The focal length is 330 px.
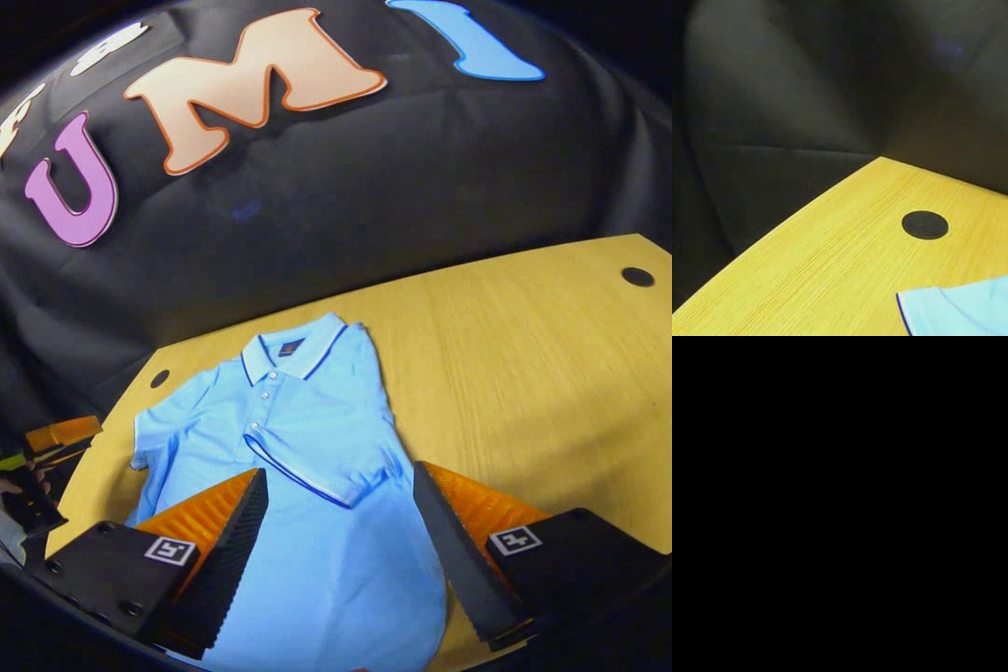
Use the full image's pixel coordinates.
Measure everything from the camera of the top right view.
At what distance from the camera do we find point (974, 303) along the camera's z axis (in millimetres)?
221

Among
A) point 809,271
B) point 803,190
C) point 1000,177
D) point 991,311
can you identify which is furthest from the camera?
point 803,190

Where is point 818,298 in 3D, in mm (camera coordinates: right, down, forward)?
(-24, 114, 241)

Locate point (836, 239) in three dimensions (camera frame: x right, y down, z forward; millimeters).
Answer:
(-5, 77, 310)

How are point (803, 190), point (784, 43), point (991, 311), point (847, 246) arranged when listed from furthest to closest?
point (803, 190)
point (784, 43)
point (847, 246)
point (991, 311)

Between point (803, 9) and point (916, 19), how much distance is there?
0.20 m

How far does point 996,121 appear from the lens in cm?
36.7

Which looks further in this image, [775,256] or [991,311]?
[775,256]

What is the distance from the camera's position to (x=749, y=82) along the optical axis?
524mm

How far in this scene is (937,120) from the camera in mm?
416

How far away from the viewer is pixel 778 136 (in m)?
0.53

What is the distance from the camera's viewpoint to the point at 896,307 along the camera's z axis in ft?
0.74

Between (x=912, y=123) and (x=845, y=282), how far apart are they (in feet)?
0.90

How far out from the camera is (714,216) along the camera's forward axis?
25.56 inches

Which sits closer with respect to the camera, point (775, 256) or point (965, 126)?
point (775, 256)

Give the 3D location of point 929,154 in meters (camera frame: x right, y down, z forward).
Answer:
(0.124, -0.023, 0.441)

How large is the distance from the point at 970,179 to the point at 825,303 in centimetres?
28.4

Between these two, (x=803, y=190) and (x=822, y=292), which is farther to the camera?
(x=803, y=190)

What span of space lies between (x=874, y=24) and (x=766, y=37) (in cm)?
19.2

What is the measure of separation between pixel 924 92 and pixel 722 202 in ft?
1.46

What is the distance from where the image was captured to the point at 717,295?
24.5 centimetres

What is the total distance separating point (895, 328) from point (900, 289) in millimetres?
44

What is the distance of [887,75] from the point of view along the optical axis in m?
0.44
